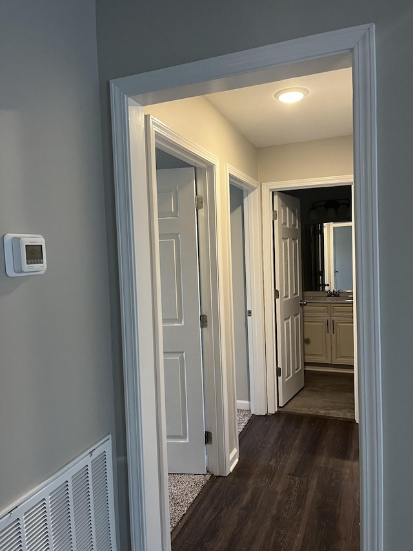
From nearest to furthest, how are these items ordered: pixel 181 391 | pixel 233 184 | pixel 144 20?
pixel 144 20 < pixel 181 391 < pixel 233 184

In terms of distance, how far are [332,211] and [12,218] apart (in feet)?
15.2

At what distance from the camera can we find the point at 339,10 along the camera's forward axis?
4.23 ft

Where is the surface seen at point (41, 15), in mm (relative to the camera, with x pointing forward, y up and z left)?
(1325, 813, 516)

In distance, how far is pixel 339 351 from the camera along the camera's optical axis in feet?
16.7

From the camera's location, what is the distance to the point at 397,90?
1.24 metres

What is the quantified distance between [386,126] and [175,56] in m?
0.76

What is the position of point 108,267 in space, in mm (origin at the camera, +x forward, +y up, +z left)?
(1654, 33, 384)

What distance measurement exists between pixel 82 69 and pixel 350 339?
4391mm

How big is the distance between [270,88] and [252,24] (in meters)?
1.14

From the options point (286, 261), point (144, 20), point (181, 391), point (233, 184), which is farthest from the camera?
point (286, 261)

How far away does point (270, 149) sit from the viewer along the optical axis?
384 centimetres

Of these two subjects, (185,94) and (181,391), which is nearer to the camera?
(185,94)

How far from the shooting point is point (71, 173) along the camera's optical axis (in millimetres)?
1459

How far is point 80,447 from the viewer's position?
4.87ft

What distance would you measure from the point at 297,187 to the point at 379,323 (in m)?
2.70

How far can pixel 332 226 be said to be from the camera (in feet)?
17.3

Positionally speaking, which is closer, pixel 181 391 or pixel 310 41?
pixel 310 41

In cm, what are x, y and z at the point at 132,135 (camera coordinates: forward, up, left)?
(161, 53, 28)

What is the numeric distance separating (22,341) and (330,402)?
3.61 metres

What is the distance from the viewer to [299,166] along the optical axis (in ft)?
12.3

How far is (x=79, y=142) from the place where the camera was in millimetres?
1501
